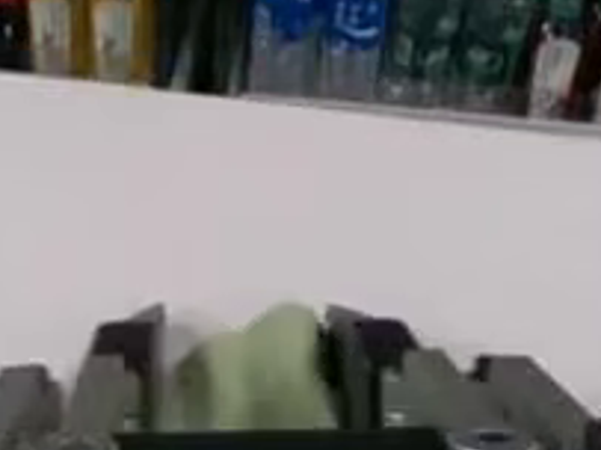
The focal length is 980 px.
Does the point at (584, 256) sit beyond the 45 centimetres mark from the camera?
nope
What's the distance to the point at (519, 350) from the camera position?
about 25.7 centimetres
Please compute the straight-line distance between the point at (392, 205) and the point at (584, 256).
about 5.6 centimetres
Distance from camera to the point at (241, 193): does it exceed 50 centimetres?
nope
